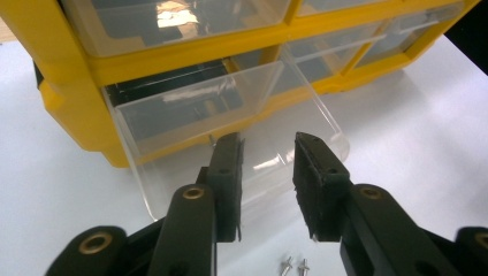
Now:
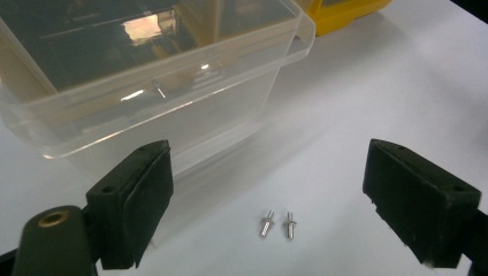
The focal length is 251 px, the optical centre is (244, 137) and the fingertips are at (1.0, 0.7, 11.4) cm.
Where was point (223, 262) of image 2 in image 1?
out of view
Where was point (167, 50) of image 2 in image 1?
[219, 110]
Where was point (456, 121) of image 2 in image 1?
[454, 186]
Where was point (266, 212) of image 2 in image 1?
[287, 257]
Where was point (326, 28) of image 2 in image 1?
[352, 85]
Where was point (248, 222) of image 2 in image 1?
[271, 263]
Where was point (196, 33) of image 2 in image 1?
[243, 94]
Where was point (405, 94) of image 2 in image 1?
[413, 156]
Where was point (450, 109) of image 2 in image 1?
[451, 174]
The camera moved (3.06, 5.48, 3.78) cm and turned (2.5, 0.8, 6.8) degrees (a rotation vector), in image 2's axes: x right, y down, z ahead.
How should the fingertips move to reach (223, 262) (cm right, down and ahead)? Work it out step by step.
Match in image 1: out of view, so can't triangulate
Estimated depth: about 15.3 cm
Right of the camera = (x - centre x) * depth / focal length = (223 - 244) * 15.3 / 251 = -1.3 cm
Down from the camera = (y - centre y) * depth / focal length = (262 - 137) * 15.3 / 251 = 7.6 cm
From the fingertips = (right, down, depth) - fingertips = (-1.3, 7.6, 15.3) - (1.0, 0.7, 11.4) = (-2.3, 6.9, 3.9) cm
If I closed now, would that point be between the fingertips? no
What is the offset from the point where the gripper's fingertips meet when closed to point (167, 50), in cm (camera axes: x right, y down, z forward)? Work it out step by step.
Match in image 1: (219, 110)
Lens distortion: small
Without the rotation = (219, 110) rotated by (-2.5, -0.8, -6.8) degrees = (213, 124)
Disparity in y = 124 - 50 = 74 px
Pixels from centre = 124 - 137 = -13 px
Depth = (focal length * move down - pixels from centre * move ahead) / disparity = (251 * 5.48 - (-13) * 3.78) / 74 = (1375.48 - (-49.14)) / 74 = 1424.62 / 74 = 19.3 cm
Right of the camera = (x - centre x) * depth / focal length = (167 - 244) * 19.3 / 251 = -5.9 cm
Down from the camera = (y - centre y) * depth / focal length = (50 - 137) * 19.3 / 251 = -6.7 cm
From the fingertips = (right, down, depth) - fingertips = (-5.9, -6.7, 19.3) - (1.0, 0.7, 11.4) = (-6.9, -7.4, 7.9) cm
If I closed now, would that point be between the fingertips? no
